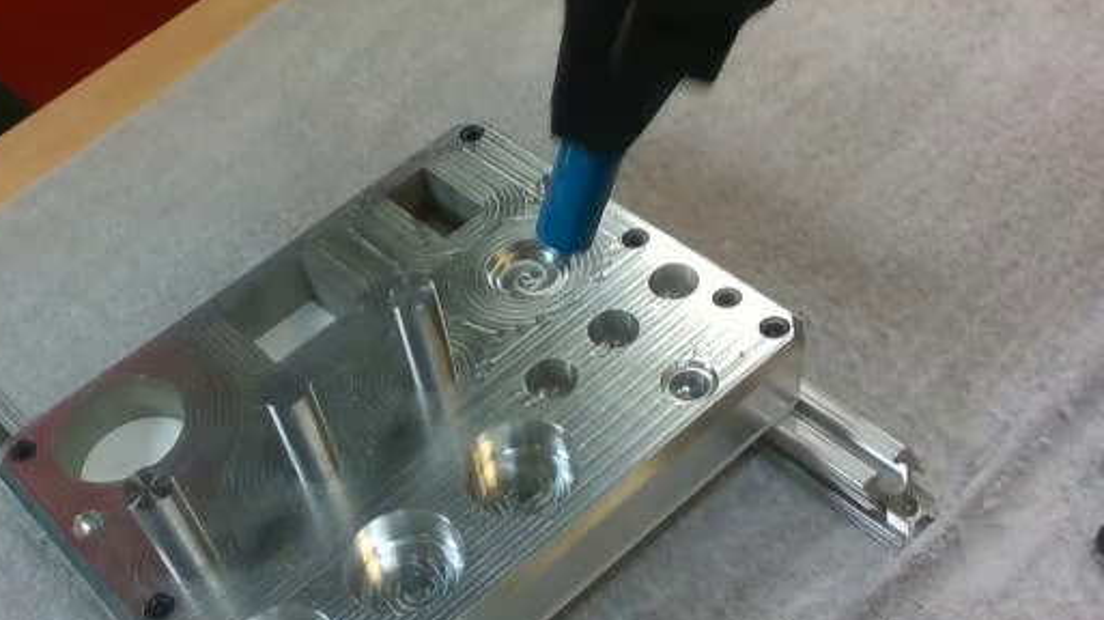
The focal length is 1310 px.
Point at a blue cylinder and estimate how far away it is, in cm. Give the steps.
Pixel: (584, 175)
Edge pixels: (548, 192), (604, 208)
Apparent size = √((604 - 548)² + (208 - 192)²) = 58 px
Actual size ≈ 1.5 cm
Distance = focal length · actual size / apparent size = 1310 · 1.5 / 58 = 33.9 cm
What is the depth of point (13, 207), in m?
0.63
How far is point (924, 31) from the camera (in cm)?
60.4
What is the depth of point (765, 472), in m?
0.48
